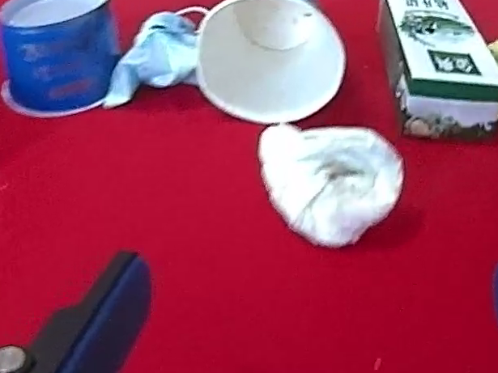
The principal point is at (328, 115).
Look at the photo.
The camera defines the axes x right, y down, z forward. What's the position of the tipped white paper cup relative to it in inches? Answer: (-0.9, -1.3, 9.6)
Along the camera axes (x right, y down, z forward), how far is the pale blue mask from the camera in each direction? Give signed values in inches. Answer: (-3.4, -1.5, 9.9)
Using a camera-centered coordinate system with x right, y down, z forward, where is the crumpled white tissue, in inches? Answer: (0.2, 0.8, 7.6)
